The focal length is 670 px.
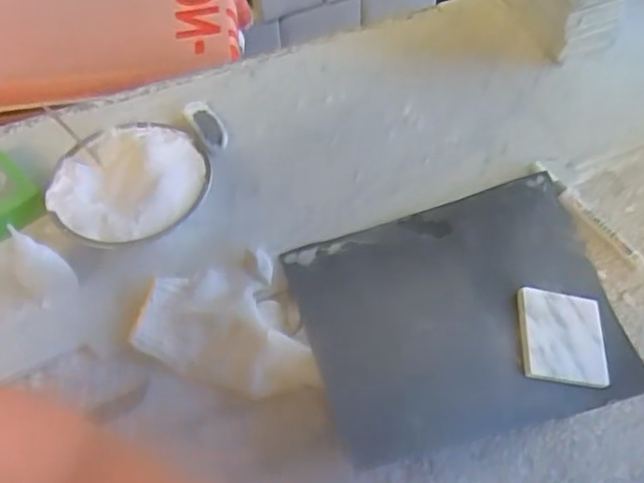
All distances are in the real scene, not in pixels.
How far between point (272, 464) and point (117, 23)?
2.711 feet

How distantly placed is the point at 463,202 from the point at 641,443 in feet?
0.866

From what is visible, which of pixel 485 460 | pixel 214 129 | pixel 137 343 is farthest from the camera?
pixel 214 129

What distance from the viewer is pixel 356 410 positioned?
543 mm

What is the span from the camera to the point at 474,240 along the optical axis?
614mm

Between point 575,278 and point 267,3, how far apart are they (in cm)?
120.9

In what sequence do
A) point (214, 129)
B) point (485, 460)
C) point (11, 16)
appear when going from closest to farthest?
point (485, 460), point (214, 129), point (11, 16)

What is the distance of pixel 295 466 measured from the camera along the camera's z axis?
1.752 ft

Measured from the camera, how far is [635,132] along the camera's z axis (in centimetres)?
70.2

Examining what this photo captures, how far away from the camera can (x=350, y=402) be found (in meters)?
0.547

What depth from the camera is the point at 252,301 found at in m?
0.603

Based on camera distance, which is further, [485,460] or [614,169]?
[614,169]

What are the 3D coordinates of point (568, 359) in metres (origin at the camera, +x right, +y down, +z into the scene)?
(0.206, 0.098, 0.554)

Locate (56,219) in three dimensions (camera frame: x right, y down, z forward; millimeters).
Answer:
(-248, -20, 637)

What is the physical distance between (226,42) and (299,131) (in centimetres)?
44.5

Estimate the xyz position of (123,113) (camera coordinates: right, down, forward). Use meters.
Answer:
(-0.224, -0.145, 0.768)

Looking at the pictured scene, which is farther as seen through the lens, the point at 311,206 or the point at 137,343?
the point at 311,206

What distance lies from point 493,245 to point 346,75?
11.28 inches

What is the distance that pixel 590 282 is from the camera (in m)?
0.604

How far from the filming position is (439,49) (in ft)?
2.570

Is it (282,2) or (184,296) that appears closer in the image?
(184,296)

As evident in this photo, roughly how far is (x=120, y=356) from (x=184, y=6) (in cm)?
72.9

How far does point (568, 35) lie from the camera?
0.730 m
